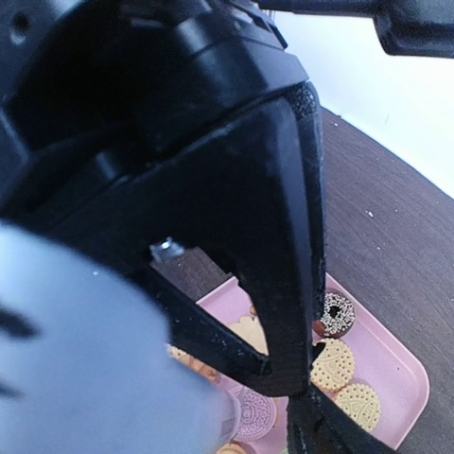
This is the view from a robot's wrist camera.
State whether the gripper appears to the left or right of the tan ridged cookie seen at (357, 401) in the photo.

left

In this image, which way should the gripper move vertically to get farther from the tan ridged cookie? Answer up or down.

up

Which side of the image should the pink tray seen at (387, 366) move toward to become horizontally centred?

left

